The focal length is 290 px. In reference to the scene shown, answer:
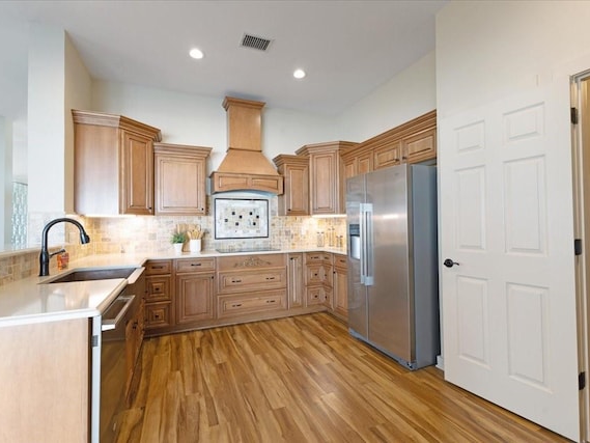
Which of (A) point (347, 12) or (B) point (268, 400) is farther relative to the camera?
(A) point (347, 12)

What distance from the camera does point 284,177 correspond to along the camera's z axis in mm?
4143

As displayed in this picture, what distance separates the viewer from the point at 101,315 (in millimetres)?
1246

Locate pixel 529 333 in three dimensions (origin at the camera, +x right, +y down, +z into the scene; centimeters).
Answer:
(145, 69, 178)

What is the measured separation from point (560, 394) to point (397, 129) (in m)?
2.39

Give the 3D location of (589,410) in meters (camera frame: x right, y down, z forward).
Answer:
(1.66, 1.06, 1.62)

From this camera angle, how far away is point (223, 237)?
4.10 meters

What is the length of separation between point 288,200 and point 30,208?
9.14ft

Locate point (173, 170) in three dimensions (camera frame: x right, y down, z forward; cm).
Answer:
(-152, -64, 355)

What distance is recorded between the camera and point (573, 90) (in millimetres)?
1634

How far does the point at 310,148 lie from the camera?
4.09 metres

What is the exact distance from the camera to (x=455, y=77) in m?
2.29

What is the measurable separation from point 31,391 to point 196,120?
355 cm

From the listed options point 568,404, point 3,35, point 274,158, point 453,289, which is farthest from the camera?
point 274,158

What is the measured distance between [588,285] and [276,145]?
148 inches

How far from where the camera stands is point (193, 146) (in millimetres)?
3605

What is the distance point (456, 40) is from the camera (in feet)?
7.54

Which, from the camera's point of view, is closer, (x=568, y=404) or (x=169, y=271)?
(x=568, y=404)

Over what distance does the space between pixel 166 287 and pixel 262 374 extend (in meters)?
1.55

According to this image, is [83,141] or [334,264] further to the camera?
[334,264]

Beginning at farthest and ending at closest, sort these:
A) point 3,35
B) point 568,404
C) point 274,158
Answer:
point 274,158, point 3,35, point 568,404

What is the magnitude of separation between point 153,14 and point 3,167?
4330mm

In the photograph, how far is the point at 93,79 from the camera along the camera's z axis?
138 inches
